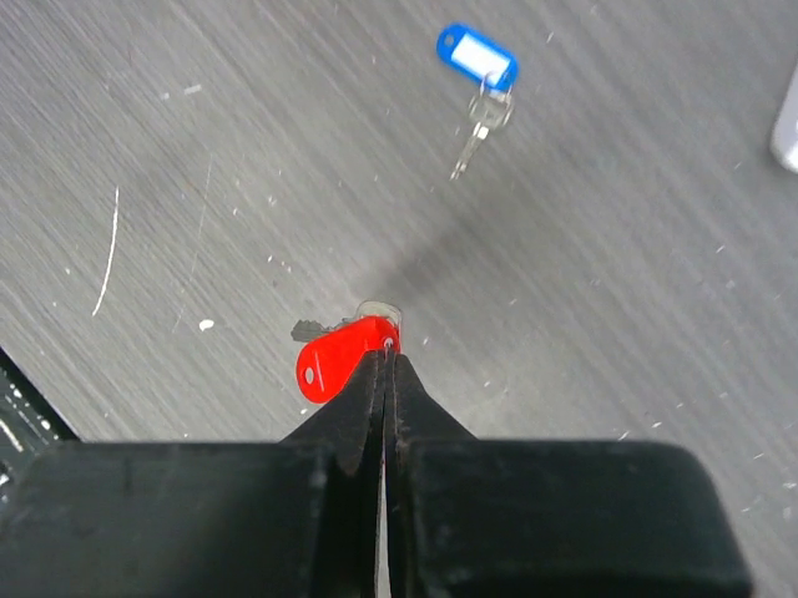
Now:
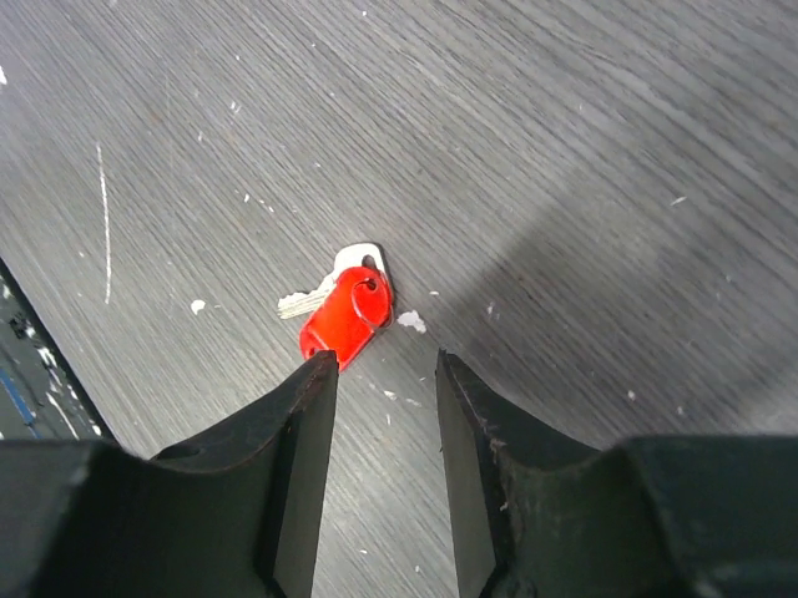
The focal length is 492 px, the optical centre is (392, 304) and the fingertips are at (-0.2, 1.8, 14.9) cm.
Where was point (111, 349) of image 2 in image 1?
[89, 352]
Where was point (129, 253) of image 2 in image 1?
[134, 277]
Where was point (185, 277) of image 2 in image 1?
[197, 303]
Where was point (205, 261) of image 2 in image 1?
[221, 294]
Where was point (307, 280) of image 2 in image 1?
[310, 317]
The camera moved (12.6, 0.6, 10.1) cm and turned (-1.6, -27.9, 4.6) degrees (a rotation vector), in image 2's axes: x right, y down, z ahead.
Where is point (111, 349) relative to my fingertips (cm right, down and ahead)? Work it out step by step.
In image 1: (89, 352)
Lens distortion: small
Corrected for the turn = (89, 352) rotated by (1.6, 27.9, -4.6) degrees = (363, 344)
Shift in x = 363 − 111 = 252 px
Pixels from centre = 363 − 392 = -29 px
Depth = (focal length × move right − pixels from centre × move ahead) ÷ shift = (492 × 12.6 − (-29) × 10.1) ÷ 252 = (6199.2 − (-292.9)) ÷ 252 = 6492.1 ÷ 252 = 25.8 cm
Right of the camera ≈ -14.9 cm
Down from the camera ≈ 2.4 cm
Offset = (right, down, depth) − fingertips = (-14.9, 2.4, 25.8) − (-0.2, 1.8, 14.9) = (-14.7, 0.6, 10.9) cm
Between the fingers? no
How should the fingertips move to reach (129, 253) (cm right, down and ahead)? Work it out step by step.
In image 1: (134, 277)
Lens distortion: small
Corrected for the turn = (134, 277) rotated by (1.6, 27.9, -4.6) degrees = (392, 276)
Shift in x = 392 − 129 = 263 px
Pixels from centre = 392 − 392 = 0 px
Depth = (focal length × move right − pixels from centre × move ahead) ÷ shift = (492 × 12.6 − 0 × 10.1) ÷ 263 = (6199.2 − 0) ÷ 263 = 6199.2 ÷ 263 = 23.6 cm
Right of the camera ≈ -12.8 cm
Down from the camera ≈ -2.5 cm
Offset = (right, down, depth) − fingertips = (-12.8, -2.5, 23.6) − (-0.2, 1.8, 14.9) = (-12.6, -4.3, 8.7) cm
Between the fingers? no
